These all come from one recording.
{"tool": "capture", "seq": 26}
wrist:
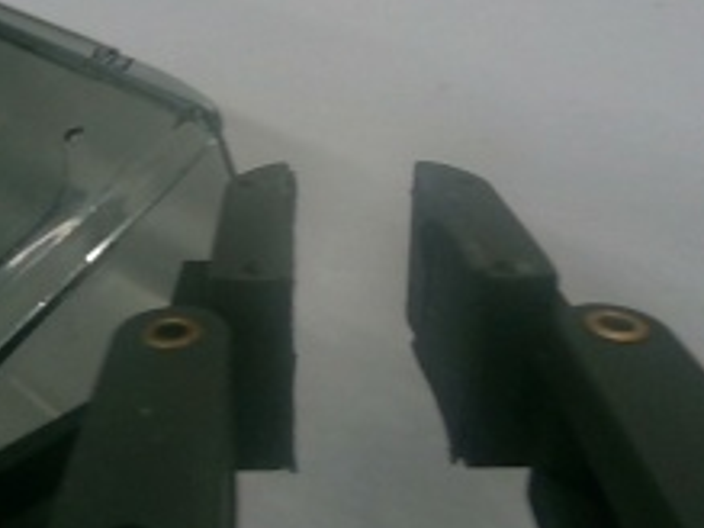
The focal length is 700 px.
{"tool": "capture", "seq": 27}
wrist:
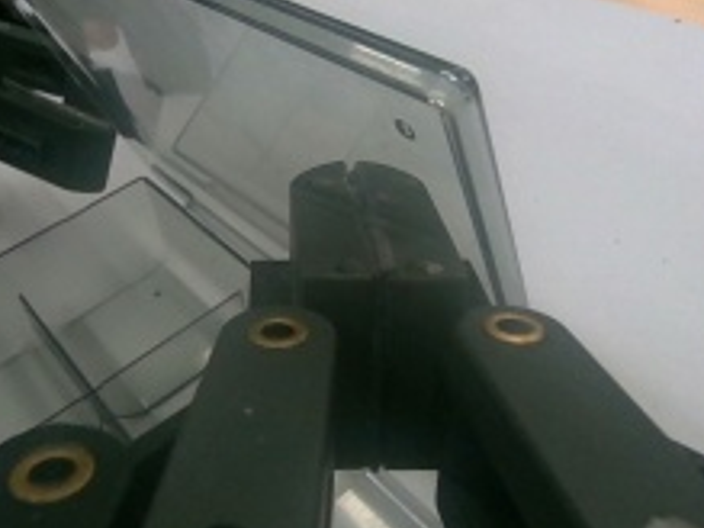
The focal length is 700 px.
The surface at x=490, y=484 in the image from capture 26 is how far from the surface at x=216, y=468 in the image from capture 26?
roughly 2.8 in
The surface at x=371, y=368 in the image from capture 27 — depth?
roughly 3.2 in
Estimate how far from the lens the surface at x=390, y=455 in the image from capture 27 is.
roughly 3.3 in
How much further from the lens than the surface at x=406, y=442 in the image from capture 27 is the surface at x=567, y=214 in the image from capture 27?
roughly 8.3 in
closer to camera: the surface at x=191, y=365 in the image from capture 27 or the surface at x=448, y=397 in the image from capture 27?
the surface at x=448, y=397 in the image from capture 27
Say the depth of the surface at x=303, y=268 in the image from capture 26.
roughly 5.7 in
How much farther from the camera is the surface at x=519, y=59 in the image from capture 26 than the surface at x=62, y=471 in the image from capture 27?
4.4 in
